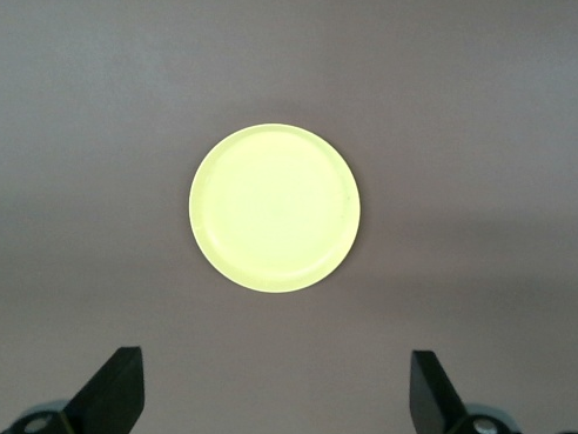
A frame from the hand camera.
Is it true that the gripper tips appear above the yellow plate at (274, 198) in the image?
No.
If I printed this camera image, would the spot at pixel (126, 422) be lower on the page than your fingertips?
Yes.
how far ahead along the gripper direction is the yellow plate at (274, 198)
Roughly 35cm.
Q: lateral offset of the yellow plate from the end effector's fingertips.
About 3cm to the left.
